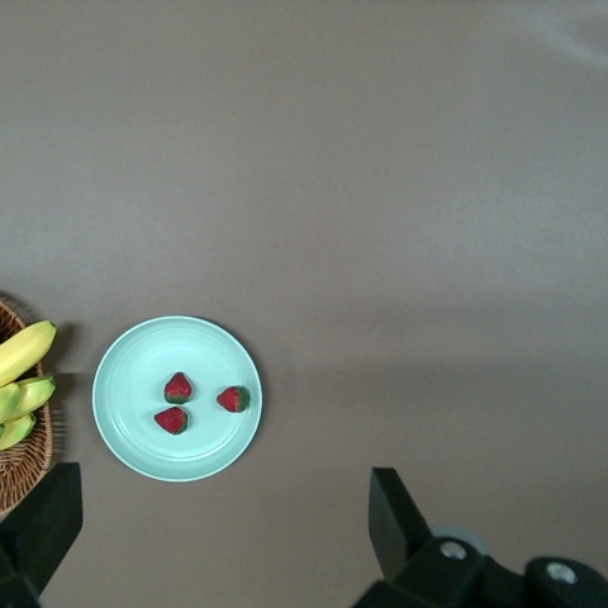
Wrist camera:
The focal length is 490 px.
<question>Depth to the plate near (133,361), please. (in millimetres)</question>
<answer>It's 587 millimetres away.</answer>
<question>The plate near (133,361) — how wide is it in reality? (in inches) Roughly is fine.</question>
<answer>Something like 8 inches.</answer>
